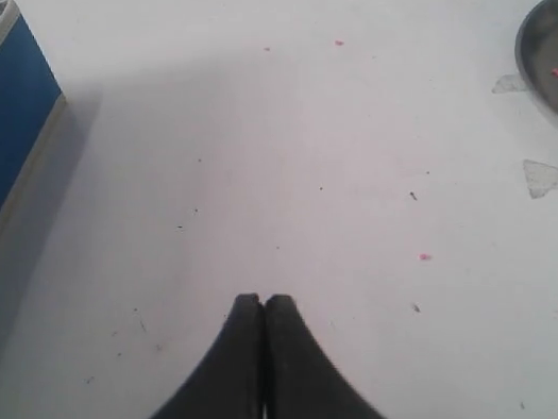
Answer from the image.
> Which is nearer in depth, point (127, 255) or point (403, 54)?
point (127, 255)
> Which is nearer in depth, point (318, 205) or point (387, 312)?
point (387, 312)
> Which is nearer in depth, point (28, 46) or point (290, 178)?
point (290, 178)
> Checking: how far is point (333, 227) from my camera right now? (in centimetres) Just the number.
30.1
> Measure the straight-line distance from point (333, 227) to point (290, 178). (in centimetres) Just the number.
5.1
